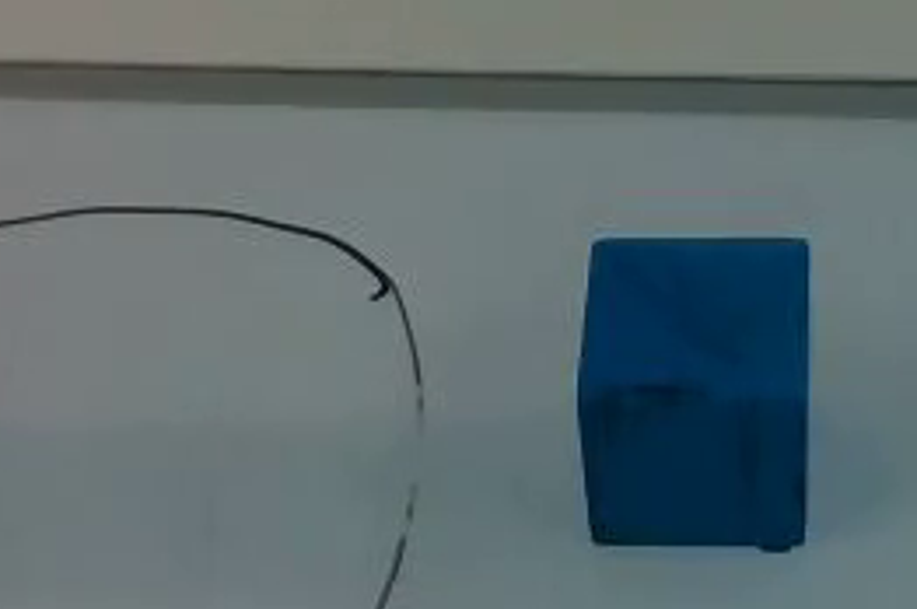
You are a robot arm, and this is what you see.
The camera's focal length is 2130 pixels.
(1) What is the true length of the blue cube, not its size in pixels? (in millimetres) A rough figure will do.
Solution: 68 mm
(2) Is the blue cube more than 20 mm wide, edge to edge?
Solution: yes
(3) Give me the depth of the blue cube. (in millimetres) A rough figure will do.
Solution: 454 mm
